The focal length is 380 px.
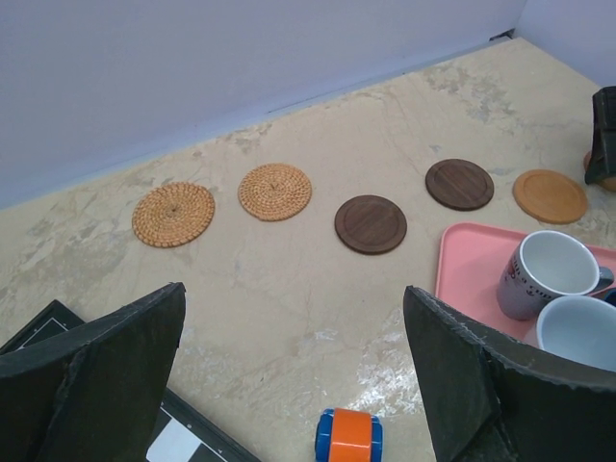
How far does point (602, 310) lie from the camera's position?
30.6cm

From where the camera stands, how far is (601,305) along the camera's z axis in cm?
30.5

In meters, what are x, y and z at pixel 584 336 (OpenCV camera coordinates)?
(0.234, 0.088, 0.320)

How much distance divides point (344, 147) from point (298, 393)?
0.349 m

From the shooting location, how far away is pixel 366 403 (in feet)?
1.173

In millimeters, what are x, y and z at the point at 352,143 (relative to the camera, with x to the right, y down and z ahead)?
(58, -135, 564)

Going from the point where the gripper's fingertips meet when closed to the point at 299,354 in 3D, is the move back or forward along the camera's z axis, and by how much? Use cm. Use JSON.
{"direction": "forward", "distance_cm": 23.8}

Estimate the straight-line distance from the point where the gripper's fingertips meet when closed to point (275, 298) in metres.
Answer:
0.281

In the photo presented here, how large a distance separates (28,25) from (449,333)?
53.4cm

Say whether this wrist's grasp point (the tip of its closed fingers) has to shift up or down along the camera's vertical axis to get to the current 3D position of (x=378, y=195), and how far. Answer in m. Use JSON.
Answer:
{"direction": "up", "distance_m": 0.076}

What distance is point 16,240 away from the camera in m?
0.480

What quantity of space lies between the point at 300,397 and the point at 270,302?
0.106 metres

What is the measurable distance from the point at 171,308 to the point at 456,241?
1.295ft

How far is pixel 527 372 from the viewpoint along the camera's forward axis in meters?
0.070

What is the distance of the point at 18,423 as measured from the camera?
0.209 feet

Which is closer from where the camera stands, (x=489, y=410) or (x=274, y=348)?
(x=489, y=410)

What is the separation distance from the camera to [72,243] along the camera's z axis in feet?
1.555

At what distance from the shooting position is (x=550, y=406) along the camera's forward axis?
59 mm

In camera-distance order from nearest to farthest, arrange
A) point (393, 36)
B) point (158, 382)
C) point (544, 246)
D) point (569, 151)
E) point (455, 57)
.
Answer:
point (158, 382), point (544, 246), point (569, 151), point (393, 36), point (455, 57)

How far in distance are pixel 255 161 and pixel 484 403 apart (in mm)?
505

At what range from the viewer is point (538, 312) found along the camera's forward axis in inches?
14.13

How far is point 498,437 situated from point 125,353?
0.301 ft

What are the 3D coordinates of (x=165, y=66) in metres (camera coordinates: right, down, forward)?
(-0.204, -0.228, 0.508)

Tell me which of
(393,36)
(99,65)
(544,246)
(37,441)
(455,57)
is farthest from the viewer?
(455,57)

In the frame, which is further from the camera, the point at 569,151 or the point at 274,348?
the point at 569,151

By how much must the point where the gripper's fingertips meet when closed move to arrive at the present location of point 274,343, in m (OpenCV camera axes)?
(-0.033, 0.090, 0.246)

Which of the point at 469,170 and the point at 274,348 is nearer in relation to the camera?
the point at 274,348
